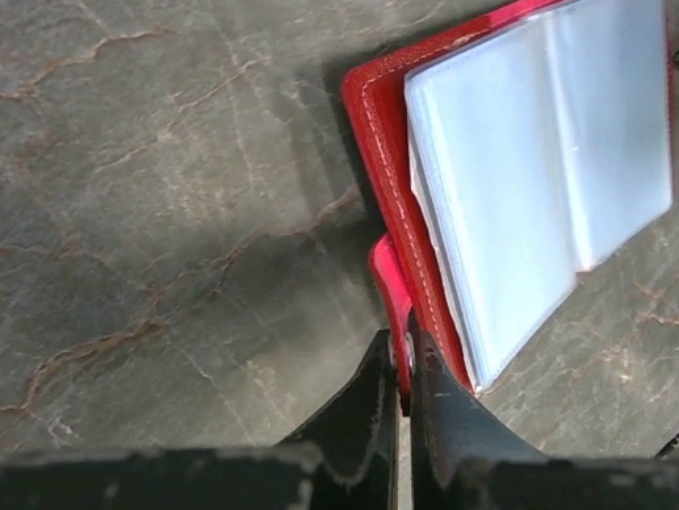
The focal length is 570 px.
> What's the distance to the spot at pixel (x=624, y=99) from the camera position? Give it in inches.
I'd say 7.8in.
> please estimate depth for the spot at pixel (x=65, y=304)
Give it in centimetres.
Close to 12.6cm.
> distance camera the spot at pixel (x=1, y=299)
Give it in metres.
Somewhere near 0.120m.
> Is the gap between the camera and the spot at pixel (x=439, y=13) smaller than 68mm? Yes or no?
no
